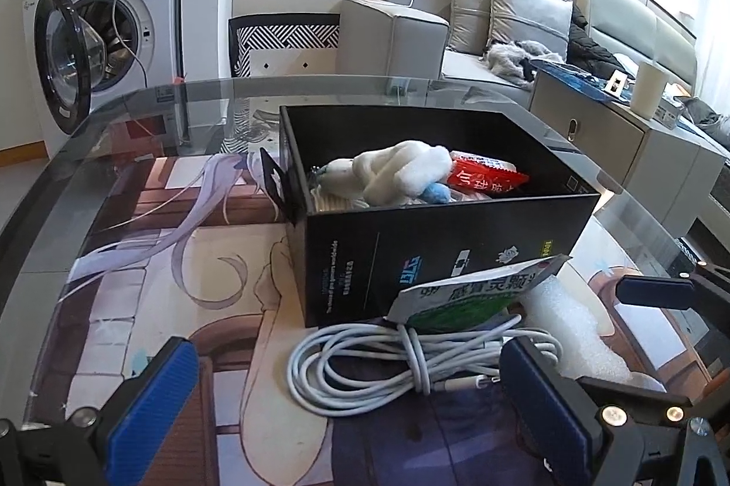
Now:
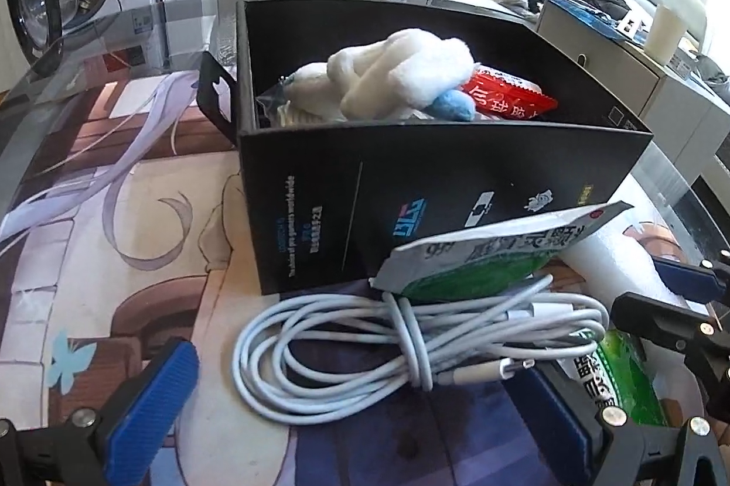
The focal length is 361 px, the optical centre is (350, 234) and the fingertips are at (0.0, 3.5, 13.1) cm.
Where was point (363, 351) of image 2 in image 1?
[381, 366]
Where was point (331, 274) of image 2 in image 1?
[355, 312]
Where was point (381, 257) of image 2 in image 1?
[391, 298]
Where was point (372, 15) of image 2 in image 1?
[382, 119]
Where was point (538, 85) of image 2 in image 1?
[513, 164]
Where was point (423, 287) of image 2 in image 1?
[421, 320]
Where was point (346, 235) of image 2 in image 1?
[367, 282]
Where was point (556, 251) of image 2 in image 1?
[516, 293]
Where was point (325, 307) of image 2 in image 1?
[355, 333]
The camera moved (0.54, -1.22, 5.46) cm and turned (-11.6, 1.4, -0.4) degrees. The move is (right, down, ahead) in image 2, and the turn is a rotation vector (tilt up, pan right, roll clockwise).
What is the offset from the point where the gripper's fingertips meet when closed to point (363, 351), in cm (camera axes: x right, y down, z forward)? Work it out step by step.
In image 1: (381, 366)
Lens distortion: small
Without the rotation = (381, 366) rotated by (11.6, -1.4, 0.4) degrees = (370, 288)
Disparity in y = 288 − 351 = -63 px
Pixels from centre = 288 − 234 = 54 px
Depth = (focal length × move down − pixels from centre × move ahead) ÷ disparity = (361 × (-1.22) − 54 × 5.46) ÷ (-63) = (-440.42 − 294.84) ÷ (-63) = -735.26 ÷ (-63) = 11.7 cm
Right of the camera = (x − centre x) × depth ÷ focal length = (363 − 350) × 11.7 ÷ 361 = 0.4 cm
Down from the camera = (y − centre y) × depth ÷ focal length = (351 − 234) × 11.7 ÷ 361 = 3.8 cm
Offset = (right, down, depth) − fingertips = (0.4, 3.8, 11.7) − (0.0, 3.5, 13.1) = (0.4, 0.3, -1.4) cm
Would closing now pinch that exact spot? yes
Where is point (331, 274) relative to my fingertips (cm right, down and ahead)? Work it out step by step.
In image 1: (355, 312)
Lens distortion: small
Without the rotation = (355, 312) rotated by (11.6, -1.4, 0.4) degrees = (346, 238)
Disparity in y = 238 − 274 = -36 px
Pixels from centre = 238 − 234 = 4 px
Depth = (focal length × move down − pixels from centre × move ahead) ÷ disparity = (361 × (-1.22) − 4 × 5.46) ÷ (-36) = (-440.42 − 21.84) ÷ (-36) = -462.26 ÷ (-36) = 12.8 cm
Right of the camera = (x − centre x) × depth ÷ focal length = (331 − 350) × 12.8 ÷ 361 = -0.7 cm
Down from the camera = (y − centre y) × depth ÷ focal length = (274 − 234) × 12.8 ÷ 361 = 1.4 cm
Offset = (right, down, depth) − fingertips = (-0.7, 1.4, 12.8) − (0.0, 3.5, 13.1) = (-0.7, -2.1, -0.3) cm
Would closing now pinch that exact spot? no
